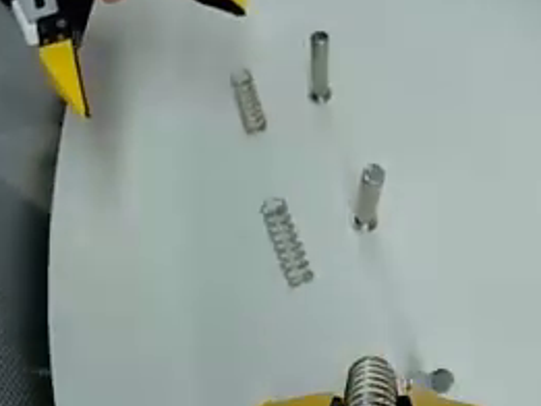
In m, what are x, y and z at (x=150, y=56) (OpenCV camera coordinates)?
(-0.106, -0.123, 0.353)

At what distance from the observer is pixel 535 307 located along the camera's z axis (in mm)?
220

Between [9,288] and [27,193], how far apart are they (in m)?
0.081

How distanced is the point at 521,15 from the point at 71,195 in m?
0.417

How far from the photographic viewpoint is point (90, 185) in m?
0.299

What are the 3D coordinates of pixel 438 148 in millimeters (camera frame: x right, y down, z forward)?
(112, -38, 278)

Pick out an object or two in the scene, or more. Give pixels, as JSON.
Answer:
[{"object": "pin", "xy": [436, 382]}]

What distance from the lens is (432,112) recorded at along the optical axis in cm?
29.3

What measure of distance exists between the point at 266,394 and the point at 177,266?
0.304 ft

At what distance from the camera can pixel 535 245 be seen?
23.8 cm

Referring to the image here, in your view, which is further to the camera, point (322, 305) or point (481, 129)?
point (481, 129)

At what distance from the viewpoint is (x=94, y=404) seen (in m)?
0.228

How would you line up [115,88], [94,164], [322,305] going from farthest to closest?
[115,88] → [94,164] → [322,305]

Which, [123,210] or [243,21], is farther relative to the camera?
[243,21]

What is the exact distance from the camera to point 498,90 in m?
0.298

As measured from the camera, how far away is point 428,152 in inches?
10.94

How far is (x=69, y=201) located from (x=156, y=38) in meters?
0.164

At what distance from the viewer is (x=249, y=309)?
0.801 feet
